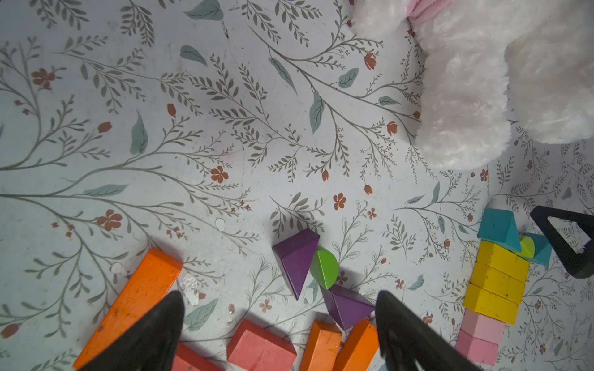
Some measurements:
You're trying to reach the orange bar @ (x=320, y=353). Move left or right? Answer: Right
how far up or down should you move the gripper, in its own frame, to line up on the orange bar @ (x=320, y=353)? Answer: 5.7 inches down
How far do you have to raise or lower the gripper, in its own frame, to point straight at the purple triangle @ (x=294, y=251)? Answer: 1.7 inches down
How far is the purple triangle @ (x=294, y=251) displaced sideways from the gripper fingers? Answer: 0.4 inches right
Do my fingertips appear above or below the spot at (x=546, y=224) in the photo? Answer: Below
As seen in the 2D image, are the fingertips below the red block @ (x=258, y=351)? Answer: No
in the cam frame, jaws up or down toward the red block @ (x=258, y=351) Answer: Down
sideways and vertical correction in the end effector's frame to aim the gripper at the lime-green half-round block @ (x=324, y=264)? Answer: 1.5 inches right; 2.3 inches down
